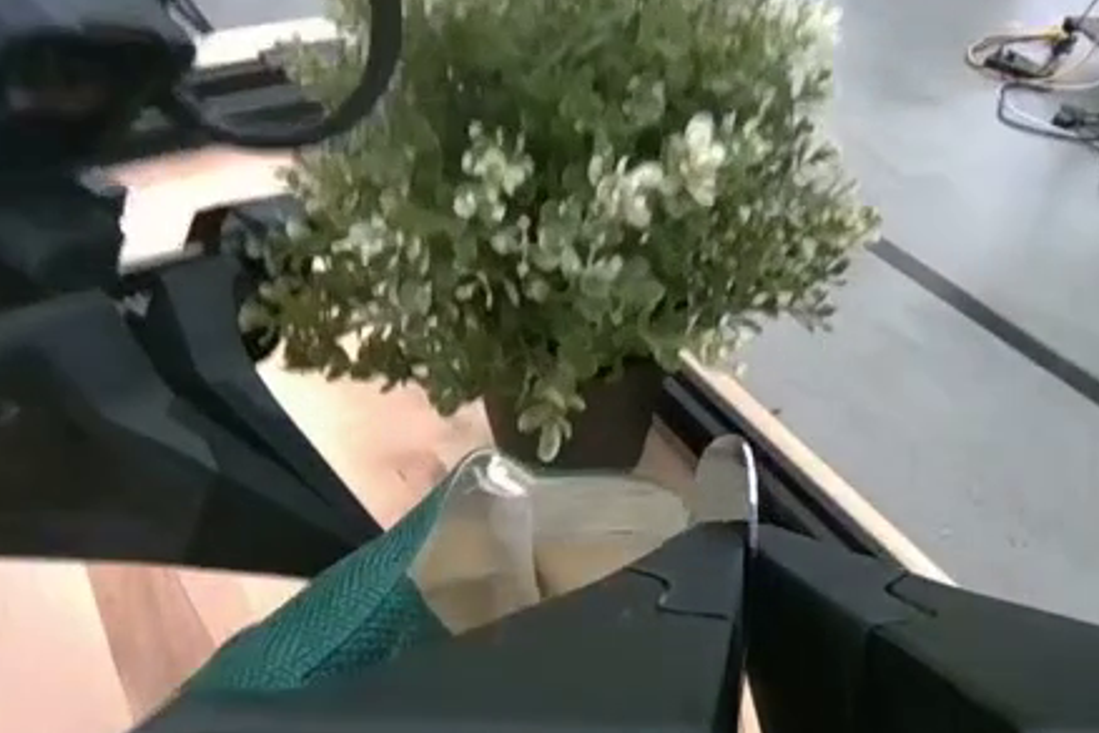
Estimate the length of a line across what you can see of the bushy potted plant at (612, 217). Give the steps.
Real size ≈ 17.3 cm
Endpoints: (304, 217), (874, 217)
Size in pixels = 874 - 304 = 570 px
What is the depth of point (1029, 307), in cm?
212.7
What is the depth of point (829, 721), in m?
0.07
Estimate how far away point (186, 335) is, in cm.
16.3
